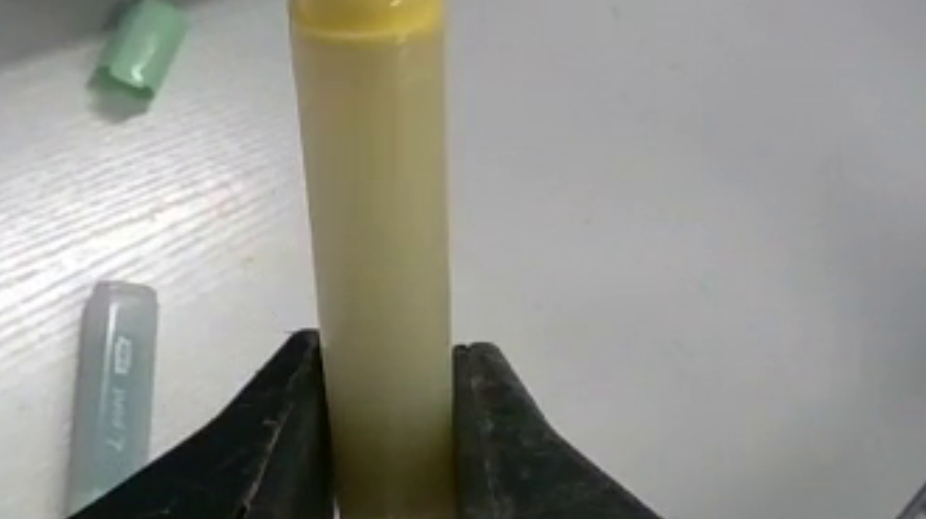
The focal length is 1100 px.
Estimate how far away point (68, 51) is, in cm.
40.7
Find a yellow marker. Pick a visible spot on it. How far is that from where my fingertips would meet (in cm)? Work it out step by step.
Where the fingertips would meet: at (397, 360), depth ≈ 14.9 cm
Yellow marker: at (377, 110), depth ≈ 10.4 cm
Forward = object depth - fingertip depth = 10.4 - 14.9 = -4.5 cm
Right of the fingertips ≈ 0.0 cm
Down from the fingertips ≈ -2.8 cm
Distance = √(forward² + right² + down²) = √((-4.5)² + 0.0² + (-2.8)²) = 5.3 cm
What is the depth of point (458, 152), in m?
0.476
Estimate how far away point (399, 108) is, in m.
0.104
